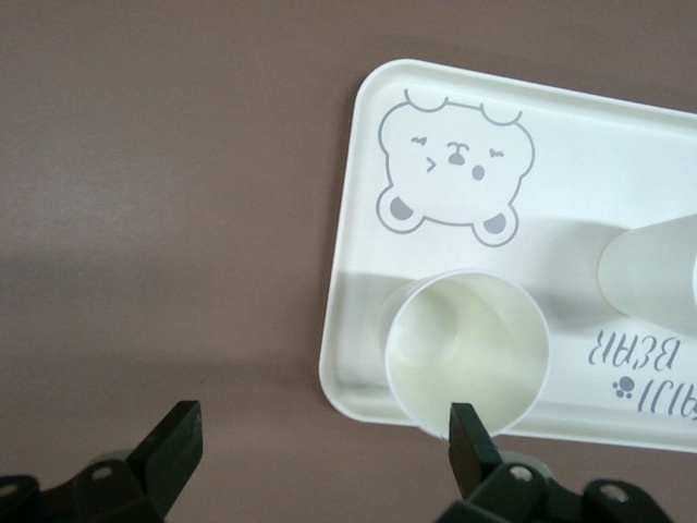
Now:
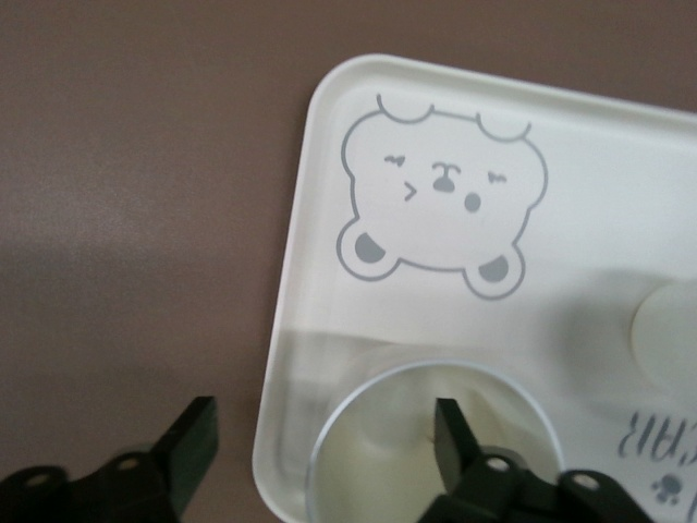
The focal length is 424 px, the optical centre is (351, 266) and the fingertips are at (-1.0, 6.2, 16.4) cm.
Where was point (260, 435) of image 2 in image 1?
[324, 351]
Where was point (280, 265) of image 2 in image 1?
[333, 223]
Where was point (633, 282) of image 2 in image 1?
[599, 233]
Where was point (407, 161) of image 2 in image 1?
[428, 141]
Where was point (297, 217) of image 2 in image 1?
[349, 185]
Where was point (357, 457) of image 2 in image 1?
[396, 365]
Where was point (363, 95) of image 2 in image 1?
[394, 90]
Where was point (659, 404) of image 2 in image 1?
[618, 324]
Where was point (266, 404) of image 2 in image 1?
[328, 329]
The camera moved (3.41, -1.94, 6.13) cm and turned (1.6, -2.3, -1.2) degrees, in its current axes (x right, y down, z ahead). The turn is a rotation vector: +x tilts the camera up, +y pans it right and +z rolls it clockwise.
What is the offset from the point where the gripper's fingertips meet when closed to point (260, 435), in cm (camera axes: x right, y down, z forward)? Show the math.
Match in image 1: (324, 351)
Lens distortion: small
Without the rotation = (324, 351) rotated by (-1.6, 2.3, 1.2) degrees = (339, 363)
Parallax in x = 339 − 260 = 79 px
Pixels from centre = 339 − 351 = -12 px
Depth = (focal length × move right − pixels from centre × move ahead) / parallax = (424 × 3.41 − (-12) × 6.13) / 79 = (1445.84 − (-73.56)) / 79 = 1519.4 / 79 = 19.2 cm
Right of the camera = (x − centre x) × depth / focal length = (260 − 351) × 19.2 / 424 = -4.1 cm
Down from the camera = (y − centre y) × depth / focal length = (435 − 266) × 19.2 / 424 = 7.7 cm
Offset = (right, down, depth) − fingertips = (-4.1, 7.7, 19.2) − (-1.0, 6.2, 16.4) = (-3.1, 1.5, 2.8) cm
Between the fingers? no
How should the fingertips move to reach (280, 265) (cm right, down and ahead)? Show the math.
Match in image 1: (333, 223)
Lens distortion: small
Without the rotation = (333, 223) rotated by (-1.6, 2.3, 1.2) degrees = (351, 235)
Parallax in x = 351 − 280 = 71 px
Pixels from centre = 351 − 351 = 0 px
Depth = (focal length × move right − pixels from centre × move ahead) / parallax = (424 × 3.41 − 0 × 6.13) / 71 = (1445.84 − 0) / 71 = 1445.84 / 71 = 20.4 cm
Right of the camera = (x − centre x) × depth / focal length = (280 − 351) × 20.4 / 424 = -3.4 cm
Down from the camera = (y − centre y) × depth / focal length = (265 − 266) × 20.4 / 424 = 0.0 cm
Offset = (right, down, depth) − fingertips = (-3.4, 0.0, 20.4) − (-1.0, 6.2, 16.4) = (-2.4, -6.2, 4.0) cm
Between the fingers? no
